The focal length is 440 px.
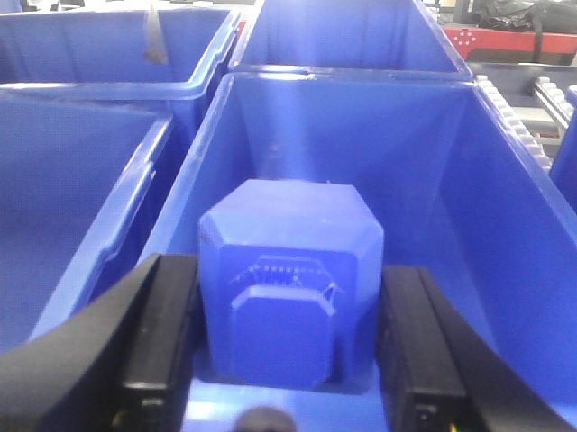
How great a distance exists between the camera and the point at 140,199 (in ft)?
1.264

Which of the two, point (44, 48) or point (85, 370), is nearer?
point (85, 370)

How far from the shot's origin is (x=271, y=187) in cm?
12.0

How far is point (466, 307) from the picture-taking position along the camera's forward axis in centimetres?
49.1

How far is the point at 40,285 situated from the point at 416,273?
48.3 cm

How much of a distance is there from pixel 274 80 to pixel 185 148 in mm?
148

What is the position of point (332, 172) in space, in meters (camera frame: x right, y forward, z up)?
(0.079, 0.644, 0.034)

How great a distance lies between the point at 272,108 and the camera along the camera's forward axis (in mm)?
600

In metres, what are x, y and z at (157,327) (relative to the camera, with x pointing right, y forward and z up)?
(-0.023, 0.087, -0.026)

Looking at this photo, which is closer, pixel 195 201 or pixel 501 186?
pixel 195 201

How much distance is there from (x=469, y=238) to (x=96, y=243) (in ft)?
1.395

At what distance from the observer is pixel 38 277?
1.611 feet

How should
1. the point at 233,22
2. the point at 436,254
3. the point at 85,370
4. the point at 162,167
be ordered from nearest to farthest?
the point at 85,370, the point at 162,167, the point at 436,254, the point at 233,22

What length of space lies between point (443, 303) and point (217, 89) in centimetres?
49.2

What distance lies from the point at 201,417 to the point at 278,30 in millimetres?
789

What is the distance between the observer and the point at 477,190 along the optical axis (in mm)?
515

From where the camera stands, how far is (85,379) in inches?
2.56

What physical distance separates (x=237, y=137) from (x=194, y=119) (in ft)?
0.207

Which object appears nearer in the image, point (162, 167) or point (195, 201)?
point (195, 201)

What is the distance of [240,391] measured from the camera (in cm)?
23.2

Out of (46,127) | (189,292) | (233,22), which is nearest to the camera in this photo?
(189,292)

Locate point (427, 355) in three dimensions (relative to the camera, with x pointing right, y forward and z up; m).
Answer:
(0.026, 0.079, -0.028)

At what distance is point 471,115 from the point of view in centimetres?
54.1
